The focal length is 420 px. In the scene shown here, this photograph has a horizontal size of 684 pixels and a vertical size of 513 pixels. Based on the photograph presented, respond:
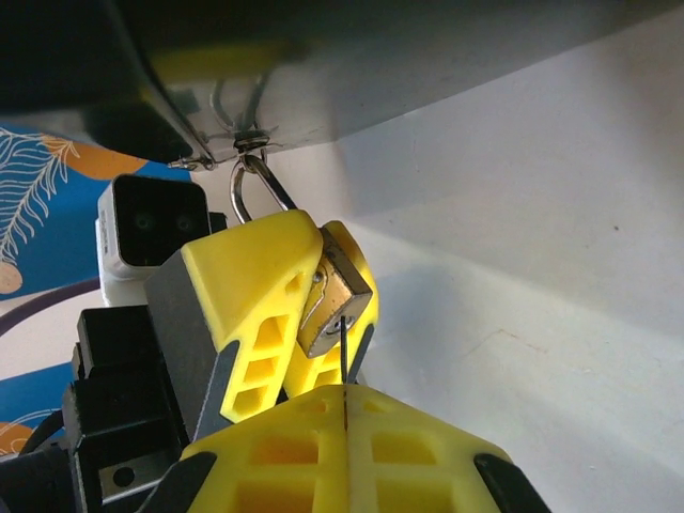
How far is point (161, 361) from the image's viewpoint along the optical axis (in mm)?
147

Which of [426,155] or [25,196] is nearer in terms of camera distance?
[426,155]

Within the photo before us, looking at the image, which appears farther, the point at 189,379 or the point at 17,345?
the point at 17,345

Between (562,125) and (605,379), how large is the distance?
0.054m

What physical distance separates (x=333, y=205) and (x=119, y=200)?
15.7 cm

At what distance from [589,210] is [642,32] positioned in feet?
0.102

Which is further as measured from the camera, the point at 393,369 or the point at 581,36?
the point at 393,369

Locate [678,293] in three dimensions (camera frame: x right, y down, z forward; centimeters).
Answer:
(5.6, 0.6, 6.8)

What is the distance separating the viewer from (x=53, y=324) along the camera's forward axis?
66.9cm

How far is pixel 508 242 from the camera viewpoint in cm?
11.0

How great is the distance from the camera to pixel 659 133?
6.5cm

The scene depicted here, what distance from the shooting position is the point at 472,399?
0.504 feet

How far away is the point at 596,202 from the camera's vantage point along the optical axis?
79 millimetres

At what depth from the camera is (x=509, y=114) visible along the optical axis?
0.097 meters

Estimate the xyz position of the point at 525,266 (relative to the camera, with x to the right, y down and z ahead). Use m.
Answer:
(0.047, 0.003, 0.105)

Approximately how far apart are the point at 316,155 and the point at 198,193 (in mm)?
138

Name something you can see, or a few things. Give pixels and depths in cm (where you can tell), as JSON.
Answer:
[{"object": "shackle", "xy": [254, 186]}, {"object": "latch", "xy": [251, 139]}, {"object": "painted box", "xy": [428, 53]}, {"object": "key", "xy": [343, 351], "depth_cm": 12.5}, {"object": "padlock", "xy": [333, 305], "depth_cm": 11.2}]

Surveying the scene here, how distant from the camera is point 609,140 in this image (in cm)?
7.3
